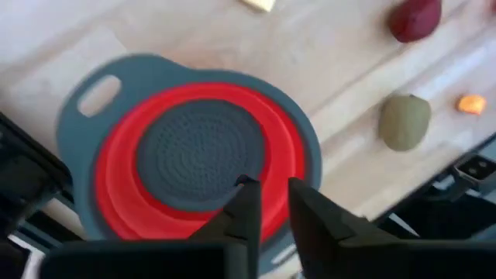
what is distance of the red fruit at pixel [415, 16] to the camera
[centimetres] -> 25.2
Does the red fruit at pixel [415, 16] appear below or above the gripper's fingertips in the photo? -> above
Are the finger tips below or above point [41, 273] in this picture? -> above
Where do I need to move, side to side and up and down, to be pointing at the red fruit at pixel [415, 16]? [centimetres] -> 15.8 right, 8.9 up
